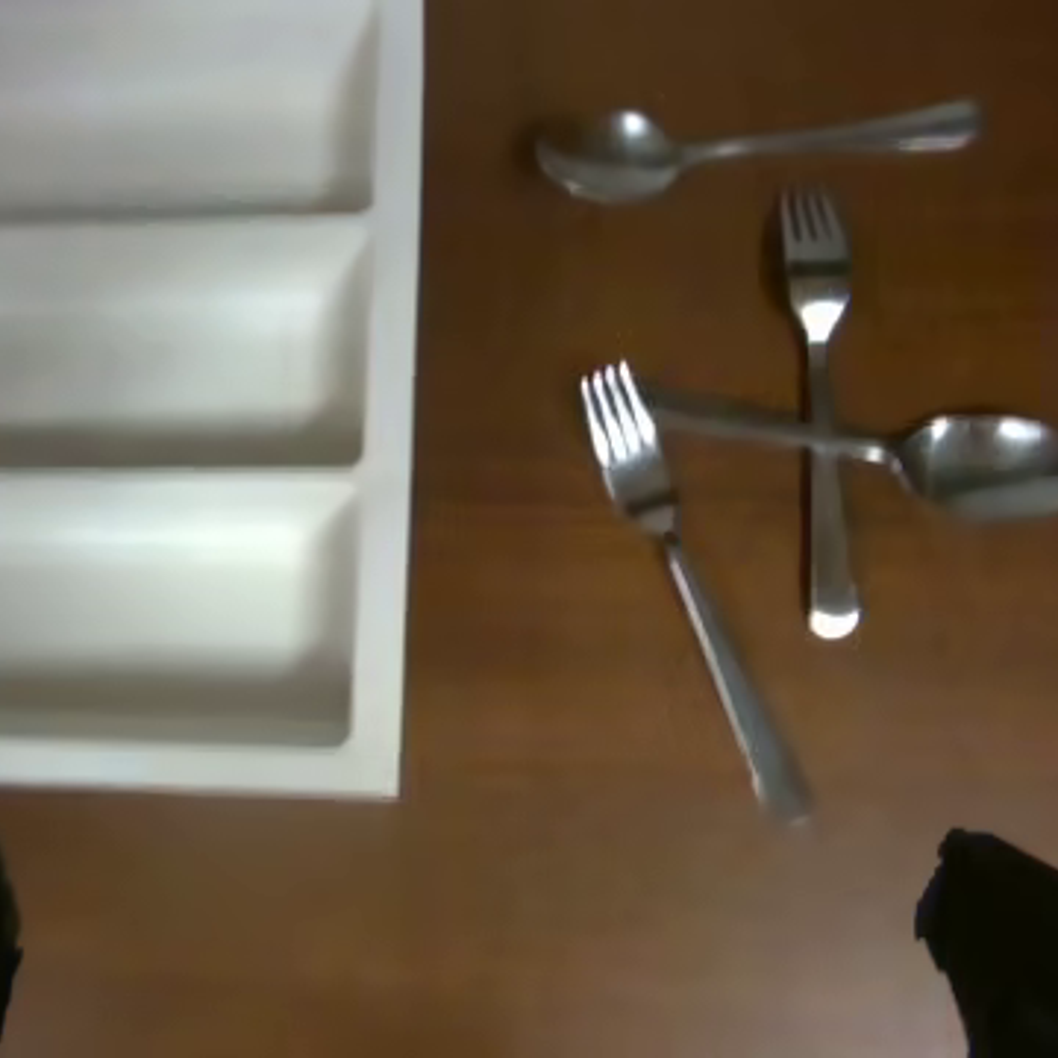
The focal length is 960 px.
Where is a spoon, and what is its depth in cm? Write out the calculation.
Position in the image: (609, 157)
Edge pixels: (539, 158), (965, 146)
Apparent size = sqrt((965 - 539)^2 + (158 - 146)^2) = 426 px
Actual size: about 18.1 cm
Distance = focal length * actual size / apparent size = 960 * 18.1 / 426 = 40.8 cm
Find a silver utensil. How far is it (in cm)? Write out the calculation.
Position in the image: (624, 430)
Edge pixels: (594, 371), (783, 815)
Apparent size = sqrt((783 - 594)^2 + (815 - 371)^2) = 483 px
Actual size: about 19.2 cm
Distance = focal length * actual size / apparent size = 960 * 19.2 / 483 = 38.2 cm
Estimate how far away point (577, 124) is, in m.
0.417
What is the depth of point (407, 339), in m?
0.357
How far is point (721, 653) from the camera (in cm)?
37.7
